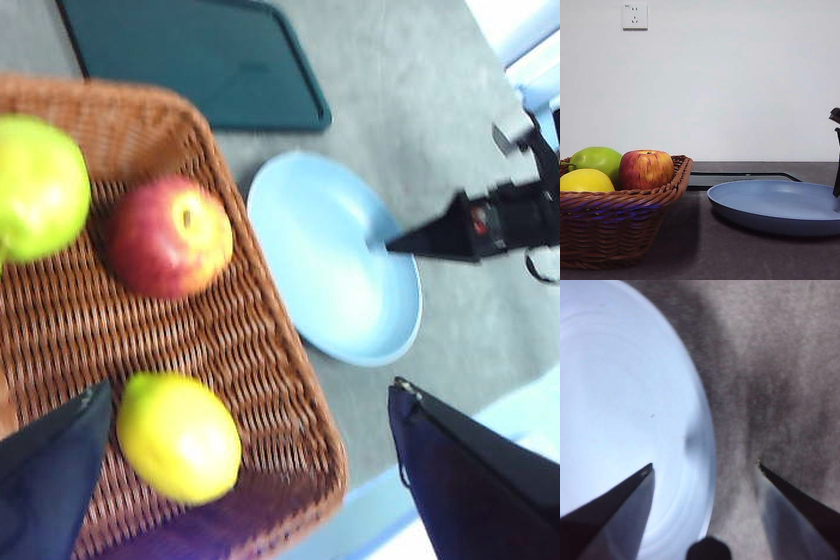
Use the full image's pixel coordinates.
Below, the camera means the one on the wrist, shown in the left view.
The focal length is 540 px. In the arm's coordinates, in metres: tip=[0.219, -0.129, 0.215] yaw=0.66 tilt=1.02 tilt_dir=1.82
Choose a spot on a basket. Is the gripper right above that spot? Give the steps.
Basket: pixel (100, 349)
Spot straight below the gripper: (35, 514)
Offset right in the image ≈ 0.016 m
Offset up in the image ≈ 0.093 m
Image right, in the arm's axes = (cos(yaw), sin(yaw)) = (cos(0.66), sin(0.66)) = (0.790, 0.613)
Image up, in the arm's axes = (-sin(yaw), cos(yaw)) = (-0.613, 0.790)
Move = offset right × image right + offset up × image up = 0.016 × (0.790, 0.613) + 0.093 × (-0.613, 0.790) = (-0.044, 0.083) m
Goal = tip + move = (0.219, -0.129) + (-0.044, 0.083) = (0.175, -0.046) m
Length of the move = √((-0.044)² + 0.083²) = 0.094 m
Lined up (within 0.02 m)? 0.094 ≥ 0.02, so no
